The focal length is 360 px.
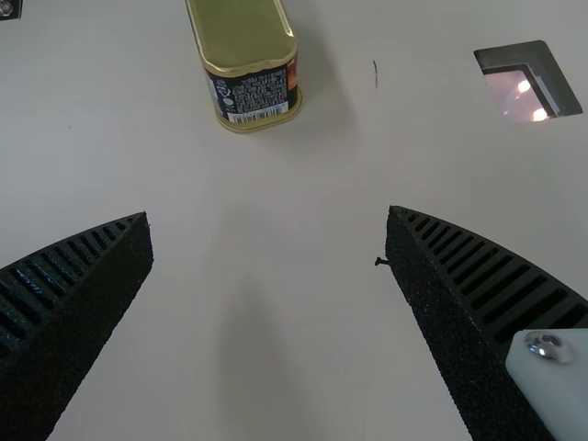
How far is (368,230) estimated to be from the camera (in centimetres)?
21.0

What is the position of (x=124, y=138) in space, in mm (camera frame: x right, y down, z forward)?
(-110, -53, 232)

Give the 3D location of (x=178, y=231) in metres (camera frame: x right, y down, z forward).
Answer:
(-0.068, 0.006, 0.211)

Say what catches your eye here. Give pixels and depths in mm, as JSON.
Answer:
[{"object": "can", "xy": [248, 55], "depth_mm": 187}]

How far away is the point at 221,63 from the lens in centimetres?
18.5

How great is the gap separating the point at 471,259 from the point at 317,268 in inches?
4.75

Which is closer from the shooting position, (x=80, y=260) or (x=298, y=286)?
(x=80, y=260)

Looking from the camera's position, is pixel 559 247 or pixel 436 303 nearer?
pixel 436 303

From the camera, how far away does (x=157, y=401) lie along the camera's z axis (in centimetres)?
18.0

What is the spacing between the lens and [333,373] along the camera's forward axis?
0.18 m

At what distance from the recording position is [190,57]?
0.26m

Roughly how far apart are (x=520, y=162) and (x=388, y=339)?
0.14 meters

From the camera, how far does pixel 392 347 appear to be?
0.19 meters

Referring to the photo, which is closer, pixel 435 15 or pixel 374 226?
pixel 374 226

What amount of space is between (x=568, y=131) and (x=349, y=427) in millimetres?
225

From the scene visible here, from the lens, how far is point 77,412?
17.9 centimetres

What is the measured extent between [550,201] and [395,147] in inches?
3.82

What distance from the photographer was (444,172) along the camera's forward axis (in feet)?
0.73
